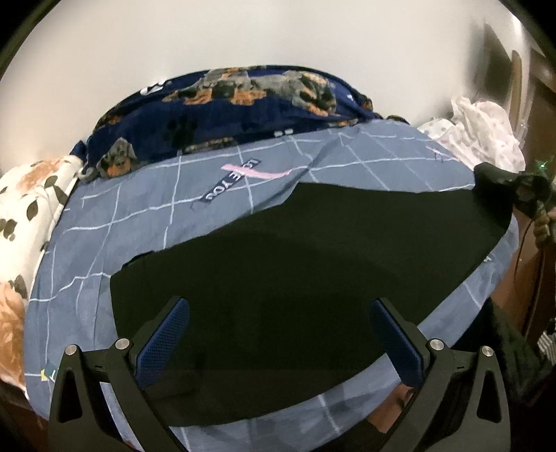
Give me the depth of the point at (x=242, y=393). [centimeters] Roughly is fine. 14 cm.
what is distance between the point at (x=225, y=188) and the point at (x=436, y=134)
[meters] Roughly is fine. 1.04 m.
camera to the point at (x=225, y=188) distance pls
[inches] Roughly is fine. 13 in.
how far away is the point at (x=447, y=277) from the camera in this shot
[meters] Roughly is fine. 0.21 m.
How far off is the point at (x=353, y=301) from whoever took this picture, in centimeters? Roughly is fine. 19 cm.
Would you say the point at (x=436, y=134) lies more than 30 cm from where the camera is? Yep.
